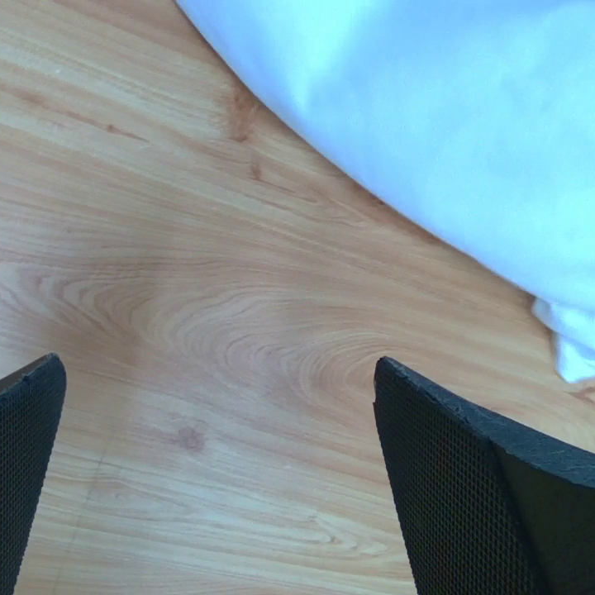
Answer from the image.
Right or left: which way to slide the gripper toward the white cloth @ 398,79? right
Tool tip moves 3.1 inches along its heading. Still short of the white cloth @ 398,79 afterwards? yes
